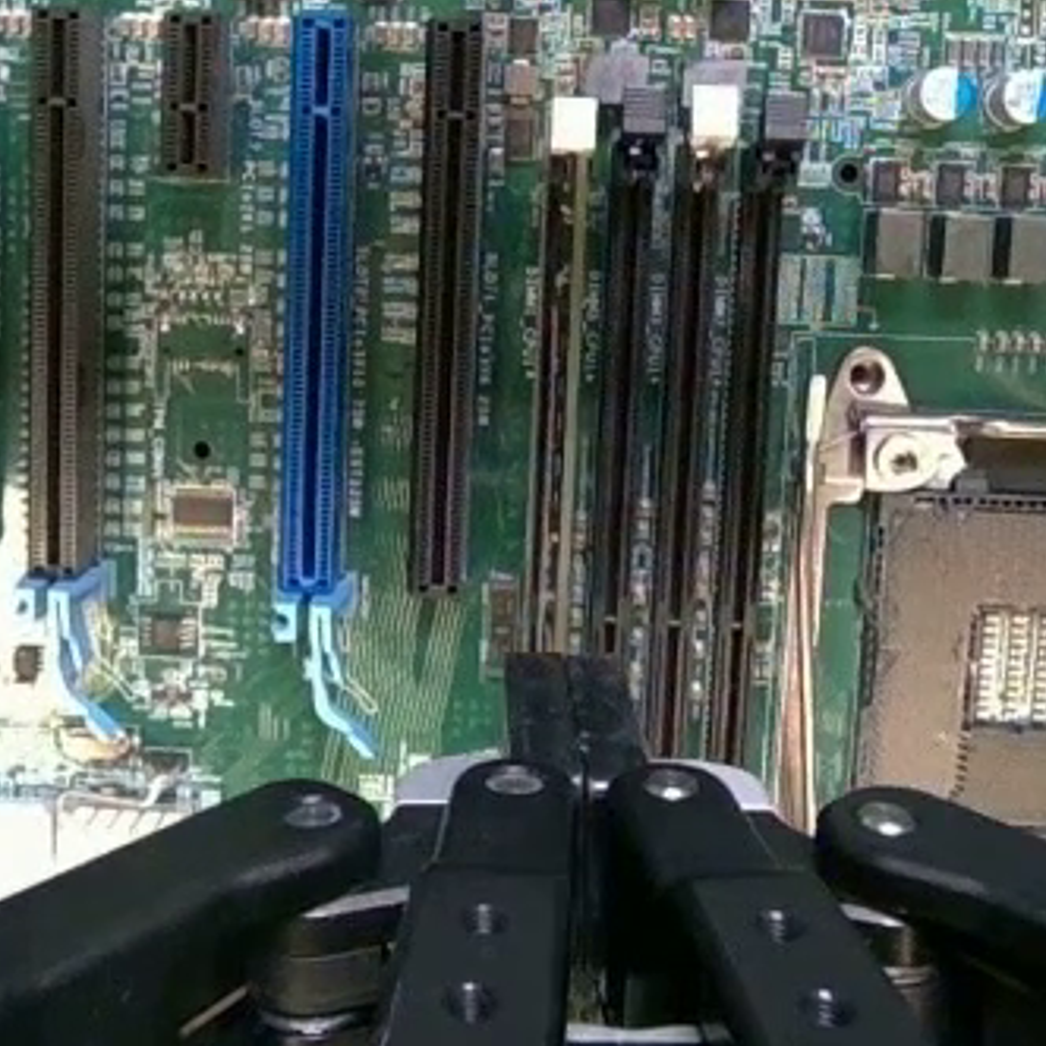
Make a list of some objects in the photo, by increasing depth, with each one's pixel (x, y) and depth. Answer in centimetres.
- cylindrical capacitor: [940, 96]; 18.8 cm
- black PCIe slot: [67, 80]; 18.8 cm
- black PCIe slot: [455, 67]; 18.9 cm

